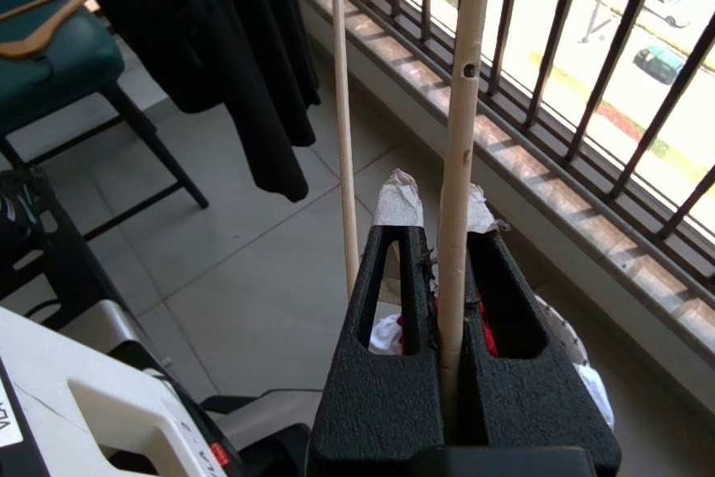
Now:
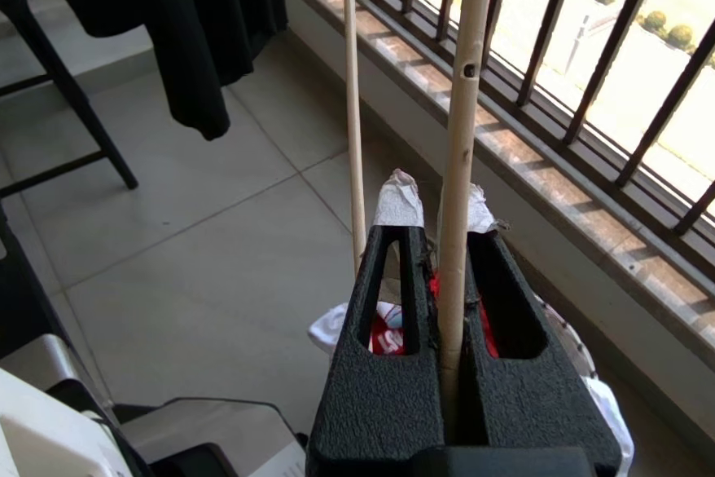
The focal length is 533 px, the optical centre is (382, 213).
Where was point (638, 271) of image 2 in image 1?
[629, 269]
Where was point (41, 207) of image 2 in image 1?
[136, 233]
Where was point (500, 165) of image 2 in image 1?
[513, 180]
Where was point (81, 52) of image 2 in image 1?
[147, 91]
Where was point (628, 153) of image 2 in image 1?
[623, 163]
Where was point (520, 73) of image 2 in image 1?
[529, 92]
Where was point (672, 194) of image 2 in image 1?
[659, 199]
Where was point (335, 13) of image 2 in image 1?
[362, 40]
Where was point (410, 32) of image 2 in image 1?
[430, 57]
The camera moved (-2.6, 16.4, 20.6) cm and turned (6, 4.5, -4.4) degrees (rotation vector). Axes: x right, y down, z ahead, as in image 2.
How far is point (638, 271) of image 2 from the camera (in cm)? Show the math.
In image 1: (629, 269)
Lens distortion: small
Corrected for the turn = (629, 269) rotated by (-6, -4.5, 4.4) degrees = (577, 341)
Disparity in y = 341 - 271 = 70 px
Pixels from centre = 341 - 213 = 128 px
Depth = (focal length × move down - pixels from centre × move ahead) / disparity = (533 × 16.4 - 128 × 20.6) / 70 = (8741.2 - 2636.8) / 70 = 6104.4 / 70 = 87.2 cm
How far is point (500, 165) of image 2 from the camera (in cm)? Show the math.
In image 1: (513, 180)
Lens distortion: small
Corrected for the turn = (513, 180) rotated by (-6, -4.5, 4.4) degrees = (469, 244)
Disparity in y = 244 - 165 = 79 px
Pixels from centre = 244 - 213 = 31 px
Depth = (focal length × move down - pixels from centre × move ahead) / disparity = (533 × 16.4 - 31 × 20.6) / 79 = (8741.2 - 638.6) / 79 = 8102.6 / 79 = 102.6 cm
